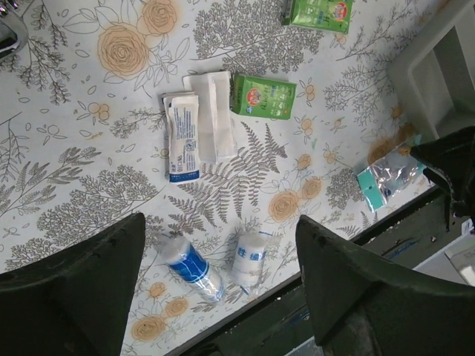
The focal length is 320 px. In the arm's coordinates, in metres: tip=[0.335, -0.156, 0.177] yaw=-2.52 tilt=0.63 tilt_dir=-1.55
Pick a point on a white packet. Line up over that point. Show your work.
White packet: pixel (180, 105)
Where the gripper would land: (151, 141)
Offset right in the picture ≈ 0.024 m
Offset up in the picture ≈ 0.034 m
Picture right, in the arm's axes = (cos(yaw), sin(yaw)) = (cos(-2.52), sin(-2.52)) = (-0.813, -0.582)
Picture up, in the arm's axes = (-sin(yaw), cos(yaw)) = (0.582, -0.813)
Move = offset right × picture right + offset up × picture up = 0.024 × (-0.813, -0.582) + 0.034 × (0.582, -0.813) = (0.000, -0.042) m
New position = tip + move = (0.335, -0.156) + (0.000, -0.042) = (0.335, -0.198) m
Length of the move = √(0.000² + (-0.042)²) = 0.042 m
Already lined up (within 0.02 m)? 0.042 ≥ 0.02, so no
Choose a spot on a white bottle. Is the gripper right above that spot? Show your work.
White bottle: pixel (180, 256)
Where the gripper would land: (151, 141)
Offset right in the picture ≈ 0.015 m
Offset up in the picture ≈ -0.109 m
Picture right, in the arm's axes = (cos(yaw), sin(yaw)) = (cos(-2.52), sin(-2.52)) = (-0.813, -0.582)
Picture up, in the arm's axes = (-sin(yaw), cos(yaw)) = (0.582, -0.813)
Move = offset right × picture right + offset up × picture up = 0.015 × (-0.813, -0.582) + (-0.109) × (0.582, -0.813) = (-0.076, 0.080) m
New position = tip + move = (0.335, -0.156) + (-0.076, 0.080) = (0.259, -0.076) m
Length of the move = √((-0.076)² + 0.080²) = 0.110 m
Lined up (within 0.02 m)? 0.110 ≥ 0.02, so no
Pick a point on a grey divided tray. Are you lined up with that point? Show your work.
Grey divided tray: pixel (456, 72)
Where the gripper would land: (151, 141)
Offset right in the picture ≈ 0.361 m
Offset up in the picture ≈ 0.060 m
Picture right, in the arm's axes = (cos(yaw), sin(yaw)) = (cos(-2.52), sin(-2.52)) = (-0.813, -0.582)
Picture up, in the arm's axes = (-sin(yaw), cos(yaw)) = (0.582, -0.813)
Move = offset right × picture right + offset up × picture up = 0.361 × (-0.813, -0.582) + 0.060 × (0.582, -0.813) = (-0.259, -0.259) m
New position = tip + move = (0.335, -0.156) + (-0.259, -0.259) = (0.076, -0.415) m
Length of the move = √((-0.259)² + (-0.259)²) = 0.366 m
Lined up (within 0.02 m)? 0.366 ≥ 0.02, so no
